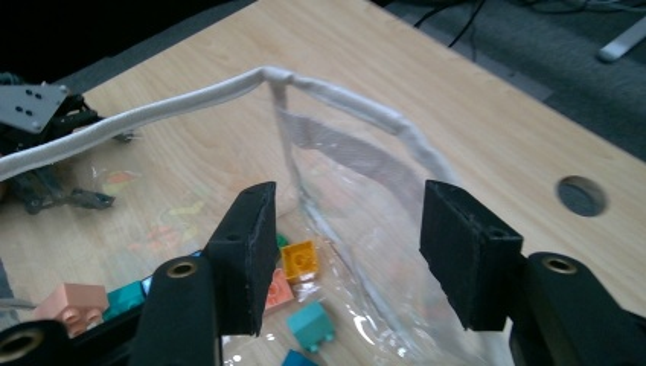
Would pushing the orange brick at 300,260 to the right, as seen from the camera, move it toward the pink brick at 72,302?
no

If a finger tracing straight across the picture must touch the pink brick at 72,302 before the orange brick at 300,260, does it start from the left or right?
left

